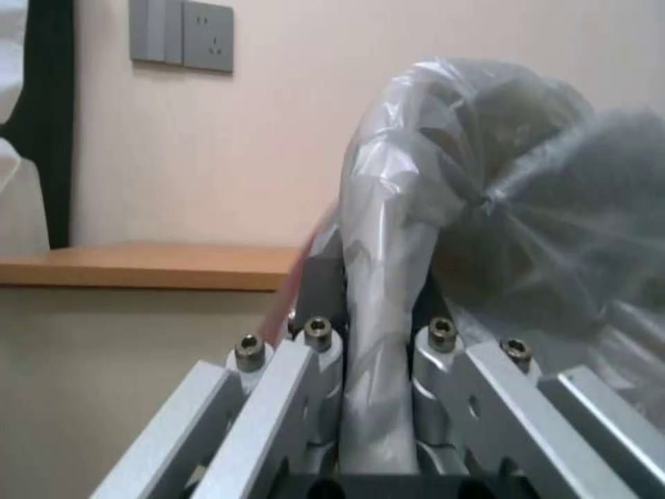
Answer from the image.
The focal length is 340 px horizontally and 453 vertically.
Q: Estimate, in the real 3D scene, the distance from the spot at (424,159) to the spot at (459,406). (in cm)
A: about 6.1 cm
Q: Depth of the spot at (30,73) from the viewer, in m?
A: about 0.508 m
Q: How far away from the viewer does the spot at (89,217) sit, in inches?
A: about 22.4 in
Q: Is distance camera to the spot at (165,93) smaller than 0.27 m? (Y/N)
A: N
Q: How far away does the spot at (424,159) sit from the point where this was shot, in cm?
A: about 11.6 cm
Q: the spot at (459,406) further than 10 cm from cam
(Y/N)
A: N
